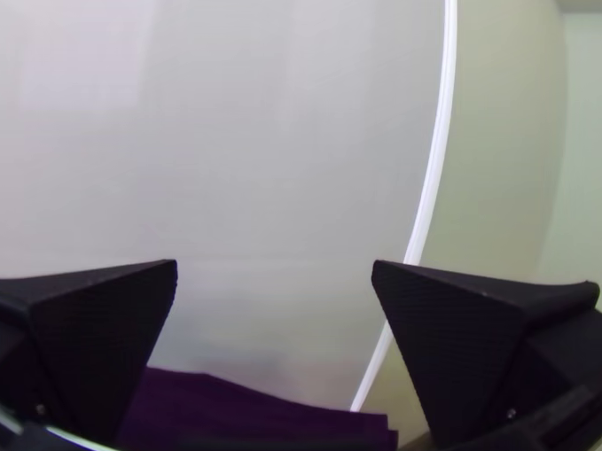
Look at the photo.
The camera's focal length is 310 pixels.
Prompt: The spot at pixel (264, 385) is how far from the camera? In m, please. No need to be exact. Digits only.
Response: 0.52

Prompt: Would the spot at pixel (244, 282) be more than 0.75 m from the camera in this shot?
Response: No

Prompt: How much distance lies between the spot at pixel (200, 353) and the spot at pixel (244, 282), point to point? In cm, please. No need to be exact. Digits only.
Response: 15

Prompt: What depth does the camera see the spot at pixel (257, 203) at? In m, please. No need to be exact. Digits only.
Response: 0.40

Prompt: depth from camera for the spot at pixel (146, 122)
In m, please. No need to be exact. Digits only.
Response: 0.30

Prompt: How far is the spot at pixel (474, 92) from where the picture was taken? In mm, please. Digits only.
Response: 488

